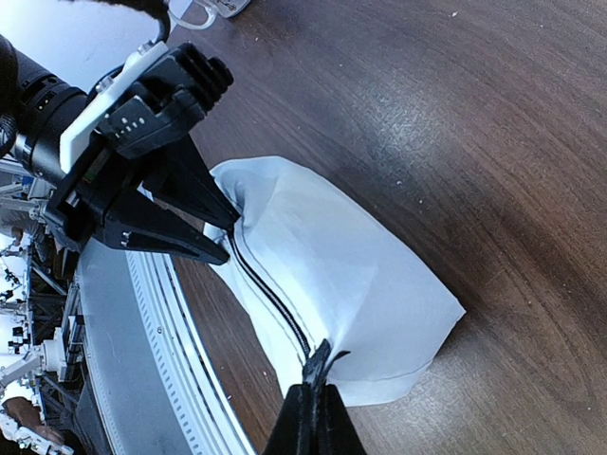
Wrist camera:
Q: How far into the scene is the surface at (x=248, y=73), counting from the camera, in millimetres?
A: around 359 mm
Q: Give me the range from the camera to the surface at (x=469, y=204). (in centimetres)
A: around 18.9 cm
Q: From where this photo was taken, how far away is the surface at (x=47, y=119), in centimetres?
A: around 12.6 cm
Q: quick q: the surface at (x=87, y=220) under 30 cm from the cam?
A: yes
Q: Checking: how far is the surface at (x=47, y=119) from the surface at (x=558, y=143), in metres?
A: around 0.296 m
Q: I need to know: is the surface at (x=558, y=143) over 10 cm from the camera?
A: yes
